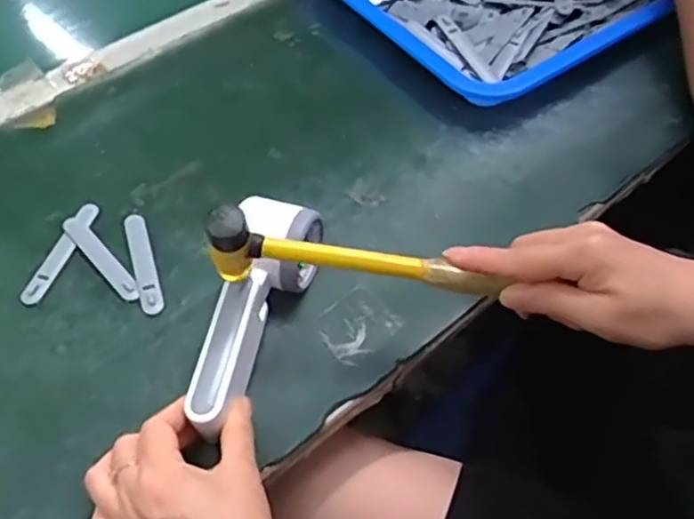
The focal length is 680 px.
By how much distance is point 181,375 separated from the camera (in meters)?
0.451

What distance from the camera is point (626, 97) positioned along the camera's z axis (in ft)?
1.982

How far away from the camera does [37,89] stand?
2.079 feet

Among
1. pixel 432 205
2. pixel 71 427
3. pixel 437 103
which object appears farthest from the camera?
pixel 437 103

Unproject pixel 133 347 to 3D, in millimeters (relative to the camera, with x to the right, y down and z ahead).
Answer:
(-146, 60, 467)

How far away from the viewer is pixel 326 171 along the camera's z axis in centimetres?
56.3

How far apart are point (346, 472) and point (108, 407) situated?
0.545 ft

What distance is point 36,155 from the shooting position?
573 mm

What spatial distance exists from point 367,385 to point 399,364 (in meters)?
0.026

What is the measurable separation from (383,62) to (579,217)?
0.801ft

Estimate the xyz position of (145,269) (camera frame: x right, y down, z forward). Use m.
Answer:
(-0.148, 0.008, 0.501)

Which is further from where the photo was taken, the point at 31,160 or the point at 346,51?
the point at 346,51

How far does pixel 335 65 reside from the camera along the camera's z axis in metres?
0.636

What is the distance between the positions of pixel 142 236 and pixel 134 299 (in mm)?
57

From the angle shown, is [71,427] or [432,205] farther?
[432,205]

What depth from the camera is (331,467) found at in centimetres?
47.6

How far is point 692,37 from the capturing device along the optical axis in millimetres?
572

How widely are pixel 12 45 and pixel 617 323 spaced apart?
5.476ft

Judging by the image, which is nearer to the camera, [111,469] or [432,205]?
[111,469]

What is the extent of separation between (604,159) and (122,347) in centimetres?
40.2

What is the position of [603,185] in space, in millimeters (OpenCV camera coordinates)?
(204, -59, 542)

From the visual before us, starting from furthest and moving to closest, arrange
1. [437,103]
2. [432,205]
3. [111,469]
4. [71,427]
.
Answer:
1. [437,103]
2. [432,205]
3. [71,427]
4. [111,469]

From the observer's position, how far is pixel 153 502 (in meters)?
0.347
